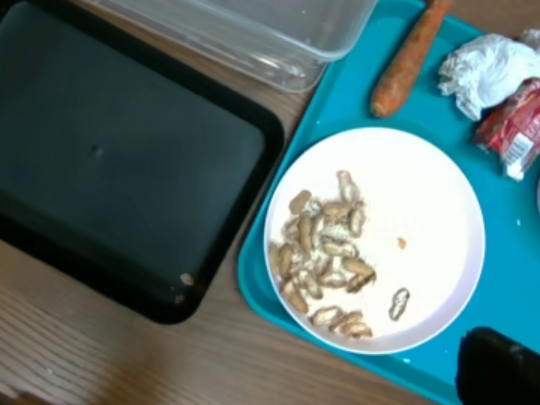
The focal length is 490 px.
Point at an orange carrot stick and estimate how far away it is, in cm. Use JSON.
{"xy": [395, 84], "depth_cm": 40.2}
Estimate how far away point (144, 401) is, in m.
0.404
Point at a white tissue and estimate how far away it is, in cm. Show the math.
Pixel: (485, 69)
Edge pixels: (480, 38), (514, 91)
Apparent span = √((514 − 480)² + (91 − 38)²) = 63 px
Physical span ≈ 5.2 cm
Distance = focal length × physical span ÷ apparent span = 490 × 5.2 ÷ 63 = 40.4 cm
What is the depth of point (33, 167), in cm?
40.5
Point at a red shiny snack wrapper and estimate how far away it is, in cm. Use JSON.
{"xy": [515, 132], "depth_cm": 40.7}
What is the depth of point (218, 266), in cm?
40.6
